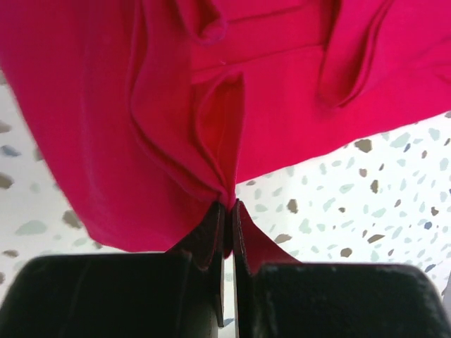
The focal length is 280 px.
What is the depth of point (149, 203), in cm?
21.7
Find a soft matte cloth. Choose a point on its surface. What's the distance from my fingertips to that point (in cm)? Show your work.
Where the fingertips would meet: at (228, 206), depth ≈ 14.9 cm
Soft matte cloth: at (158, 103), depth ≈ 19.0 cm
Ahead = object depth - fingertip depth = 19.0 - 14.9 = 4.1 cm
Right of the fingertips ≈ -4.8 cm
Down from the fingertips ≈ -6.6 cm
Distance = sqrt(ahead^2 + right^2 + down^2) = sqrt(4.1^2 + (-4.8)^2 + (-6.6)^2) = 9.1 cm
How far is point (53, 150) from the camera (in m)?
0.20
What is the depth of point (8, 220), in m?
0.21
